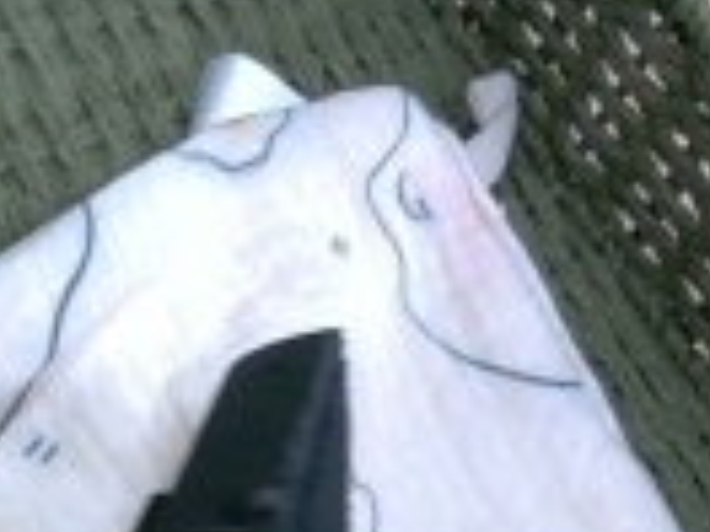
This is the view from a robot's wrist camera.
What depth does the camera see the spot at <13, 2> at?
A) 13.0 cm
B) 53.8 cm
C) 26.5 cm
C)
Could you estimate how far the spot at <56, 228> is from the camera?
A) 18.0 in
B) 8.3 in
B)
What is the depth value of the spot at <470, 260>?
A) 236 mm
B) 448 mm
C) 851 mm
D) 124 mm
A)
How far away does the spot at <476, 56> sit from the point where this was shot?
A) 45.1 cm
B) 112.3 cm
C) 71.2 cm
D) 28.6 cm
D)
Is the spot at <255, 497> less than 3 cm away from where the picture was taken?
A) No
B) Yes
A)
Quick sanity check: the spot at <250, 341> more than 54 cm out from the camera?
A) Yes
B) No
B)
